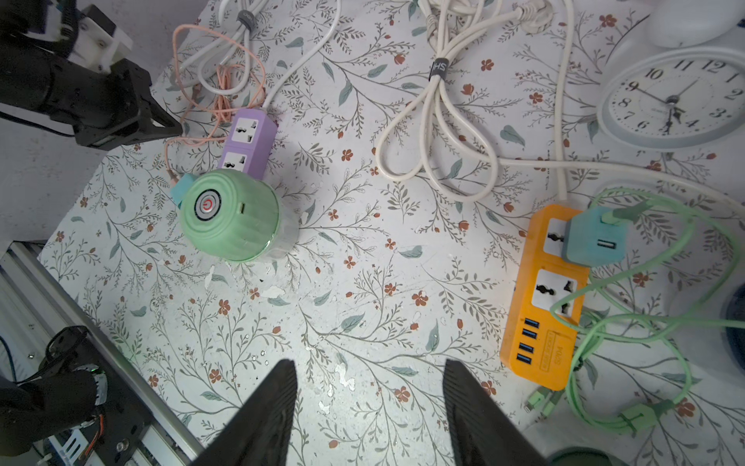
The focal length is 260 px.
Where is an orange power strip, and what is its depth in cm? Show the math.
Pixel: (536, 352)
Opposite edges: (531, 380), (570, 208)
Size in pixels = √((570 - 531)² + (380 - 208)²) = 176 px
Physical size ≈ 15.8 cm
Depth = focal length · physical size / size in pixels = 260 · 15.8 / 176 = 23.3 cm
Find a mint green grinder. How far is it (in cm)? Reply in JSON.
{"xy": [239, 224], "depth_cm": 24.4}
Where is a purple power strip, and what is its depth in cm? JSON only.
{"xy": [249, 141], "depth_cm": 35.9}
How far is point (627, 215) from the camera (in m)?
0.187
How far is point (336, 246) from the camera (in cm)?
33.3
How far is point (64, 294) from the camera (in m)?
0.409
